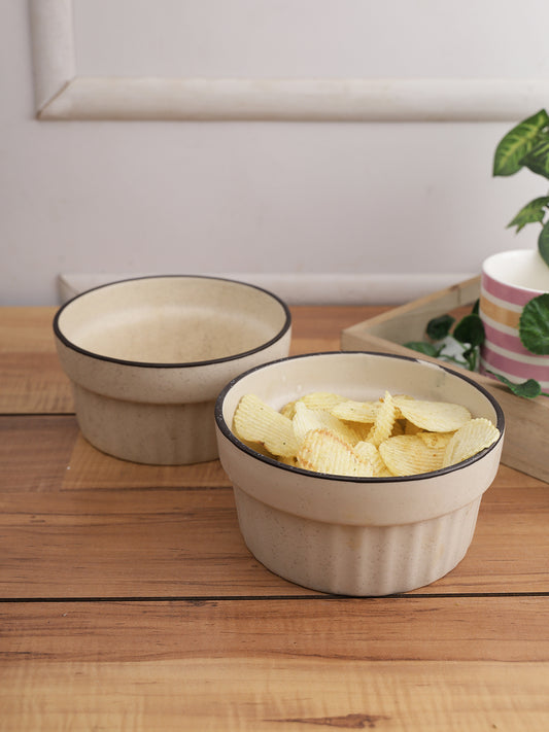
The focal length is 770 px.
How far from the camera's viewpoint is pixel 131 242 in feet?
3.34

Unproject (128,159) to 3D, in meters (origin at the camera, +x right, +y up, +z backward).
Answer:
(-0.19, 0.26, -0.98)

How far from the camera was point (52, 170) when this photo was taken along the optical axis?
0.99m

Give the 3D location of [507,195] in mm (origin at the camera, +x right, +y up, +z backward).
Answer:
(306, 225, -1017)

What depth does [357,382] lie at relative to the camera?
62cm

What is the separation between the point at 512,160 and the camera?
0.75 m

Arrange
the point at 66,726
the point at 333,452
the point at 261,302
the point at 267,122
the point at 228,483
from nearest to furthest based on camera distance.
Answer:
1. the point at 66,726
2. the point at 333,452
3. the point at 228,483
4. the point at 261,302
5. the point at 267,122

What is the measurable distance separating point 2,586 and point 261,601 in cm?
17

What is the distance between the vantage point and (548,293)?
0.62 metres

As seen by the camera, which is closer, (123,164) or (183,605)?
(183,605)

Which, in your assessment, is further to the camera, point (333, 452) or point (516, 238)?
point (516, 238)

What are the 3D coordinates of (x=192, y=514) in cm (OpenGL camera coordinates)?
(-6, -11, -58)

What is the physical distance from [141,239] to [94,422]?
1.39ft

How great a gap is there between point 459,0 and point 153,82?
0.38 m

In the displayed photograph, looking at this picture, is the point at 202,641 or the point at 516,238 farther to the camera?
the point at 516,238

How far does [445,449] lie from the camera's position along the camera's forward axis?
517 millimetres

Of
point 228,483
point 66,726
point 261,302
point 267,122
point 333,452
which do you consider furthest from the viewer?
point 267,122

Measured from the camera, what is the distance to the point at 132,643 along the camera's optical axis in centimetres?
45

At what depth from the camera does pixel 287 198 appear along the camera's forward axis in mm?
1008

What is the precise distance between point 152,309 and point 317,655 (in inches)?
17.1

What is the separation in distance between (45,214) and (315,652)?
740mm

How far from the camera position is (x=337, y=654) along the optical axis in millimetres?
446

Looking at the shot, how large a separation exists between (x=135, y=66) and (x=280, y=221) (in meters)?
0.26
